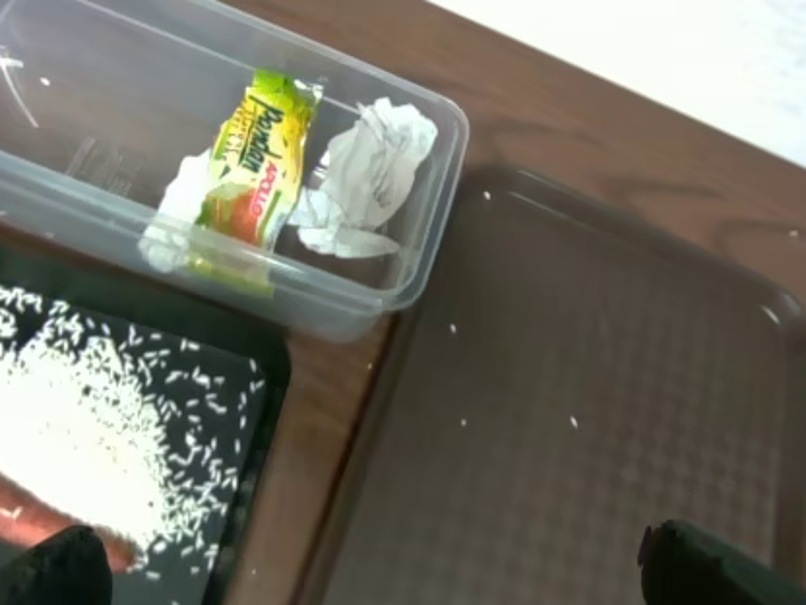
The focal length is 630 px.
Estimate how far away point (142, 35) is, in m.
0.369
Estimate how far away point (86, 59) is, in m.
0.403
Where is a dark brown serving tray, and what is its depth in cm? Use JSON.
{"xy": [591, 410], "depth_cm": 41.4}
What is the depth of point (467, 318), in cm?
41.6
